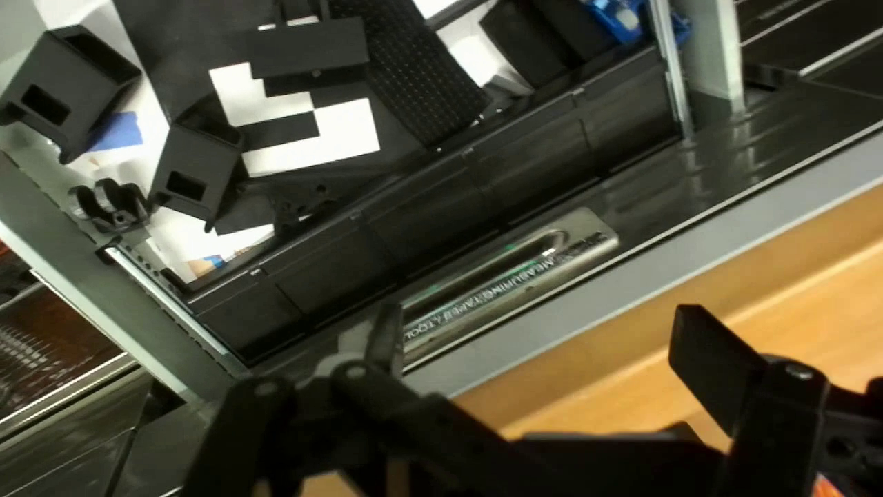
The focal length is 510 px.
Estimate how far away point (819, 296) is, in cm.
25.2
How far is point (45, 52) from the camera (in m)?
0.30
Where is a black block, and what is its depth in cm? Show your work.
Location: (74, 78)
Edge pixels: (38, 132), (100, 40)
Span in pixels = sqrt((100 - 38)**2 + (132 - 40)**2) = 111 px
True span ~ 7.3 cm
Depth = focal length * true span / span in pixels = 510 * 7.3 / 111 = 33.5 cm
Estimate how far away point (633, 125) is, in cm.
39.9
